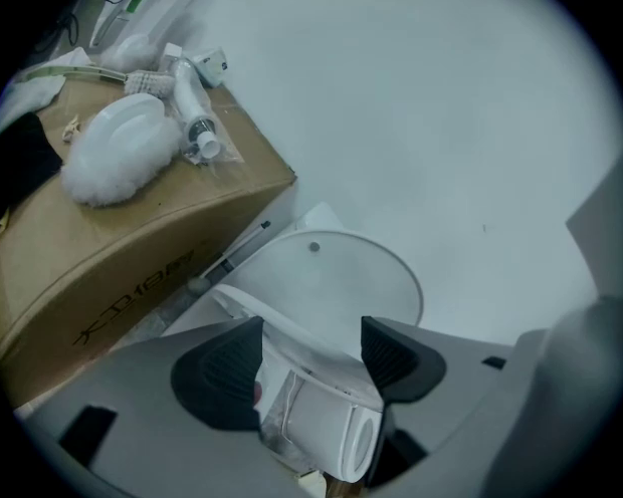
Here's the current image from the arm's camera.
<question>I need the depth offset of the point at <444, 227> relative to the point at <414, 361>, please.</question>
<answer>281 mm</answer>
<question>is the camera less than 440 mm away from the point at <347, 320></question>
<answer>Yes</answer>
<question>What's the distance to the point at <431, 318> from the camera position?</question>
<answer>477 mm</answer>
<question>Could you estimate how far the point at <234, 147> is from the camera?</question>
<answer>221 mm</answer>
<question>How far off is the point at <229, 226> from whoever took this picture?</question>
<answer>368 mm</answer>
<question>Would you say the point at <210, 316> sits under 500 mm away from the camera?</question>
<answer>Yes</answer>
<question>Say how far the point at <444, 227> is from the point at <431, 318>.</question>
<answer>386 mm</answer>
